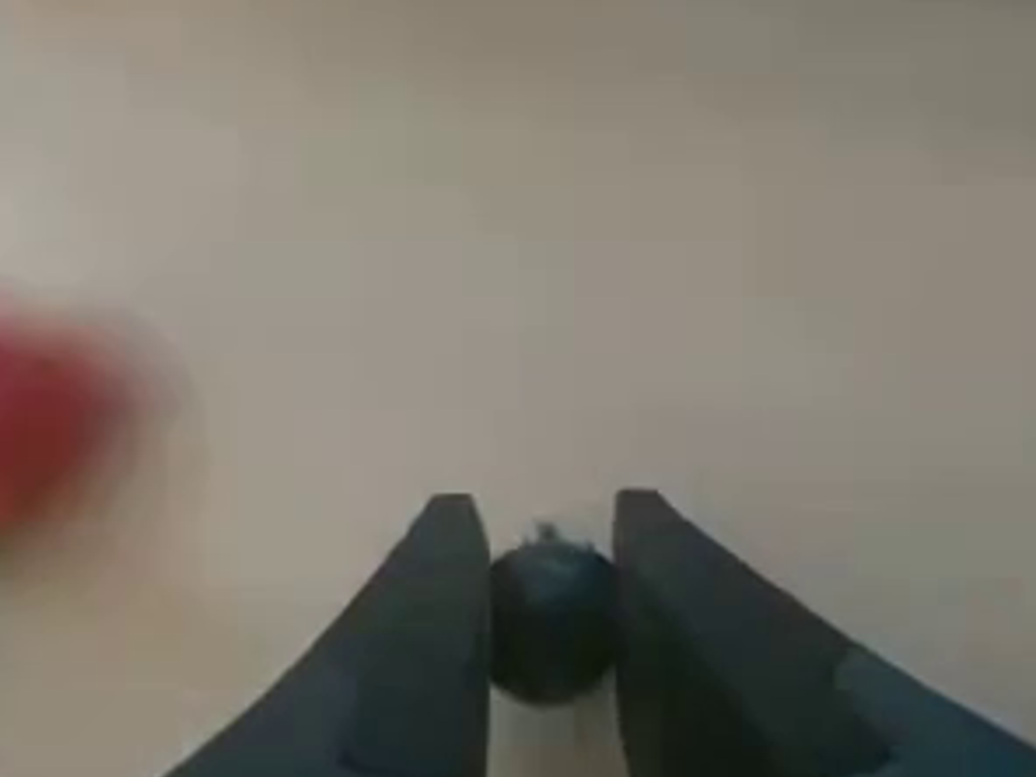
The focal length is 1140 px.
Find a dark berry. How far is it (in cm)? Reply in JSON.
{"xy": [547, 624], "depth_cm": 10.5}
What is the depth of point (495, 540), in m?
0.12
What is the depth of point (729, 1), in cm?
13.6
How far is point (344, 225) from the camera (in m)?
0.15
